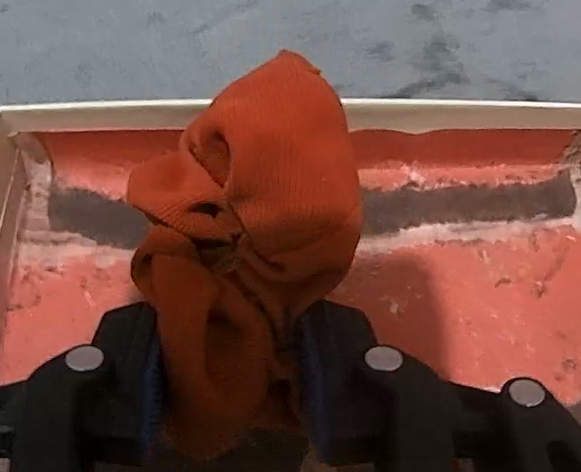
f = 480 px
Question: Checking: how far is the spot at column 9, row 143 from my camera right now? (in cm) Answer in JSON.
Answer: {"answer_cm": 12.6}

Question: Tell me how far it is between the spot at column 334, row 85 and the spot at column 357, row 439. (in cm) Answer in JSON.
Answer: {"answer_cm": 13.8}

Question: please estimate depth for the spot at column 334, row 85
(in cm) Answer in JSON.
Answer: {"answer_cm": 17.6}

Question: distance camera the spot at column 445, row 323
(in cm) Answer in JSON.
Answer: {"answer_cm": 14.4}

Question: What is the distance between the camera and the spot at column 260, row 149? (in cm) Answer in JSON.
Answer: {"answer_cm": 8.6}

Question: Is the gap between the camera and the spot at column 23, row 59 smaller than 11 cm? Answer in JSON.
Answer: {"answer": false}

